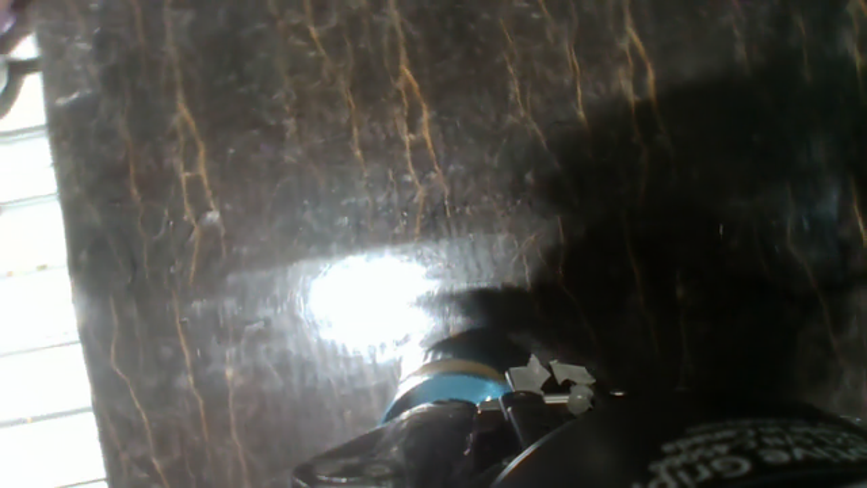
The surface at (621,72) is 0 millimeters above the tabletop.
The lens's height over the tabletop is 397 millimeters.
